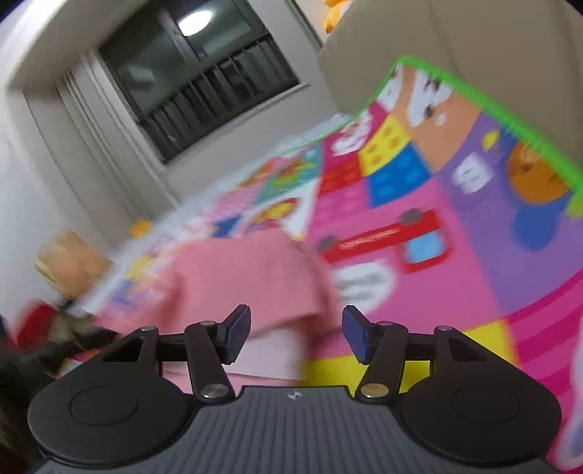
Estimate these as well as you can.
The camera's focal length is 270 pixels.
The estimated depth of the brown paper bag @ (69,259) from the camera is ninety-seven centimetres.
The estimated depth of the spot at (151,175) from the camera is two hundred eight centimetres.
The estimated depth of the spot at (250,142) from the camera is two hundred six centimetres.
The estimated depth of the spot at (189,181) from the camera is two hundred twenty-one centimetres.
